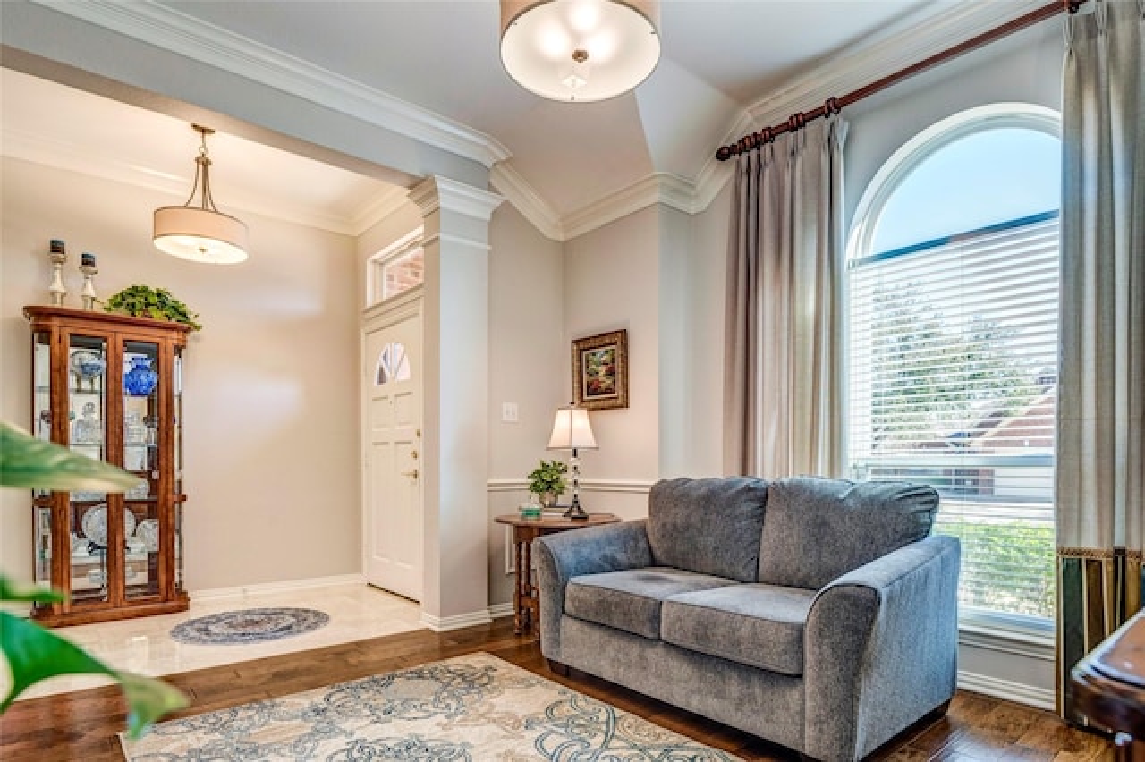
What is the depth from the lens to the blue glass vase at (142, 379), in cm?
426.6
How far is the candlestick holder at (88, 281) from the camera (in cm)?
415.2
